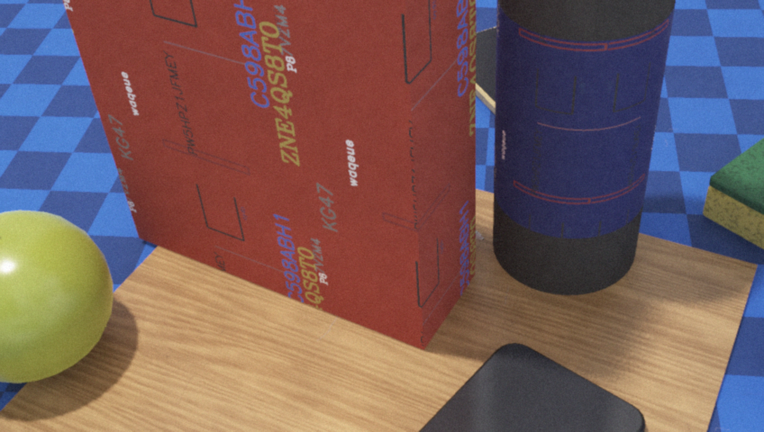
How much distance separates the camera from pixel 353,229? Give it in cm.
43 cm, roughly.

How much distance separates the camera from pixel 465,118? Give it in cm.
42 cm, roughly.

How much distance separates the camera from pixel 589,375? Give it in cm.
45 cm, roughly.

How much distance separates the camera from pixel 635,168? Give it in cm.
44 cm, roughly.

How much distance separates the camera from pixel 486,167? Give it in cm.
57 cm, roughly.

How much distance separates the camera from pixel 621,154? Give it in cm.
43 cm, roughly.

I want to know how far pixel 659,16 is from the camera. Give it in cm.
Approximately 39 cm.

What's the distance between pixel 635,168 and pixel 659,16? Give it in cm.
Roughly 8 cm in a straight line.

